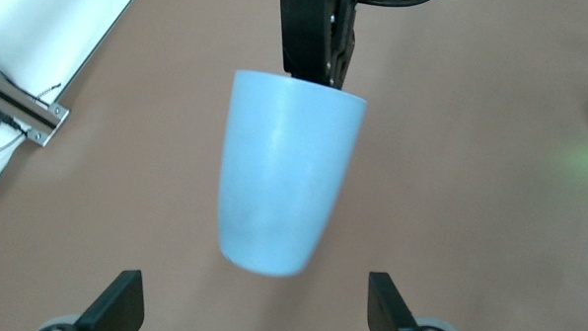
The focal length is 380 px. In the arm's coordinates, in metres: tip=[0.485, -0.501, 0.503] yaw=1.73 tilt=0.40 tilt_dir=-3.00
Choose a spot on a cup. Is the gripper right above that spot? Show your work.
Cup: pixel (289, 171)
Spot straight below the gripper: (274, 279)
Gap right in the image ≈ 0.018 m
Gap up in the image ≈ 0.070 m
Image right, in the arm's axes = (cos(yaw), sin(yaw)) = (cos(1.73), sin(1.73)) = (-0.159, 0.987)
Image up, in the arm's axes = (-sin(yaw), cos(yaw)) = (-0.987, -0.159)
Move = gap right × image right + gap up × image up = 0.018 × (-0.159, 0.987) + 0.070 × (-0.987, -0.159) = (-0.072, 0.007) m
Goal = tip + move = (0.485, -0.501) + (-0.072, 0.007) = (0.413, -0.494) m
Length of the move = √((-0.072)² + 0.007²) = 0.072 m
Lined up (within 0.02 m)? 0.072 ≥ 0.02, so no
